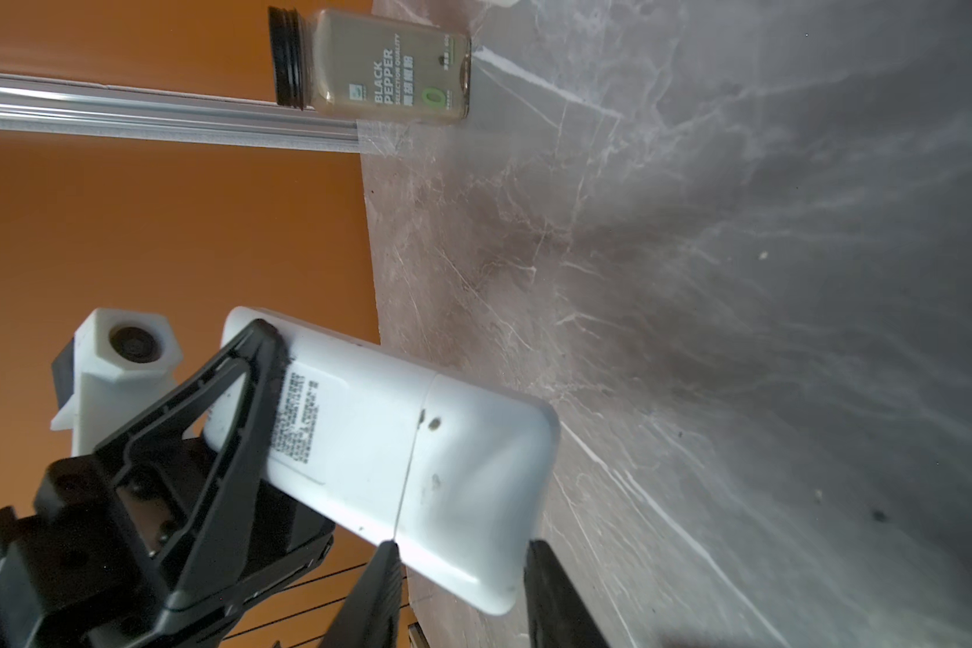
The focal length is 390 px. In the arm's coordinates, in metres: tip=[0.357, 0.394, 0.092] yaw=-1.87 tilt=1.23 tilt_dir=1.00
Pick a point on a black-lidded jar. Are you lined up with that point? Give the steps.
Black-lidded jar: at (356, 66)
Going straight down, the gripper lands at: (508, 545)
Error right in the picture ≈ -0.157 m
Error up in the picture ≈ 0.156 m
Picture right, in the arm's axes = (cos(yaw), sin(yaw)) = (cos(-1.87), sin(-1.87)) = (-0.295, -0.956)
Picture up, in the arm's axes = (-sin(yaw), cos(yaw)) = (0.956, -0.295)
Move = error right × picture right + error up × picture up = -0.157 × (-0.295, -0.956) + 0.156 × (0.956, -0.295) = (0.195, 0.104) m
Target = tip + move = (0.357, 0.394) + (0.195, 0.104) = (0.552, 0.498) m
Length of the move = √(0.195² + 0.104²) = 0.221 m
Lined up (within 0.02 m)? 0.221 ≥ 0.02, so no
